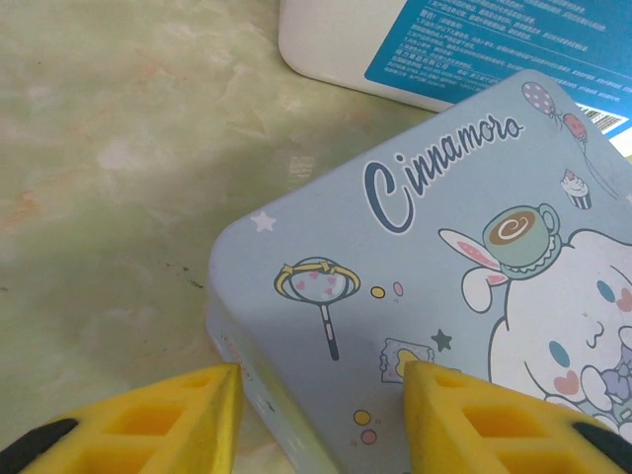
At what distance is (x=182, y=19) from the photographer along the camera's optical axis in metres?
0.218

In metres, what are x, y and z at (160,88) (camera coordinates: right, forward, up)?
(-0.079, 0.196, 0.075)

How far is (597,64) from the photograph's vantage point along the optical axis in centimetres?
20.4

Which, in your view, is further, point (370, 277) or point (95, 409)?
point (370, 277)

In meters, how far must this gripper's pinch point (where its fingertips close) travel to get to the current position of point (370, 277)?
0.024

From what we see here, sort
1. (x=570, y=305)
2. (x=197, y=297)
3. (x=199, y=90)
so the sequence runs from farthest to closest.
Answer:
(x=199, y=90), (x=197, y=297), (x=570, y=305)

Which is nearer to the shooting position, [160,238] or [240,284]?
[240,284]

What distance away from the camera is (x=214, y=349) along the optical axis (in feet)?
0.507

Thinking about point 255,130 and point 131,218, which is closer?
point 131,218

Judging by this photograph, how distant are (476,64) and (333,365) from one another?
7.40 inches

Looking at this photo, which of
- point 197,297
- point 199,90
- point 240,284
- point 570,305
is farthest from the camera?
point 199,90

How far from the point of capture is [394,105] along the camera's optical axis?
0.243 meters

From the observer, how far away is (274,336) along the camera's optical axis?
0.292ft

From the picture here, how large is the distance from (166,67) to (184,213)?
85mm

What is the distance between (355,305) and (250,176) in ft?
0.370

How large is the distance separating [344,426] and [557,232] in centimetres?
10.0

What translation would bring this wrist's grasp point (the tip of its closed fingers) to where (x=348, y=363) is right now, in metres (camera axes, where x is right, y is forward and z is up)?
(0.006, -0.003, 0.000)

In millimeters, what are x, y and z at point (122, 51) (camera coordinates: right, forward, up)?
(-99, 197, 95)

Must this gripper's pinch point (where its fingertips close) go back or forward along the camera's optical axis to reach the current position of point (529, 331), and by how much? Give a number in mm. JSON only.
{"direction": "forward", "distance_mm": 18}

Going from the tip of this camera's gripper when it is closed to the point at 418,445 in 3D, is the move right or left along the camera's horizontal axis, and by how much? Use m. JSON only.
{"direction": "right", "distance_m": 0.021}

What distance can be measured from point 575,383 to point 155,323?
0.144 metres

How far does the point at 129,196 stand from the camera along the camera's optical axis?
0.553 feet

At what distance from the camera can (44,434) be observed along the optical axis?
60 mm

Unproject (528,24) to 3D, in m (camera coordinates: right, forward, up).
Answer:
(0.101, 0.183, 0.101)

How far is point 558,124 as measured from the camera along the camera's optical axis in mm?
157

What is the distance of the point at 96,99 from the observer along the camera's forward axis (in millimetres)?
182

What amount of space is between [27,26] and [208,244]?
0.462 feet
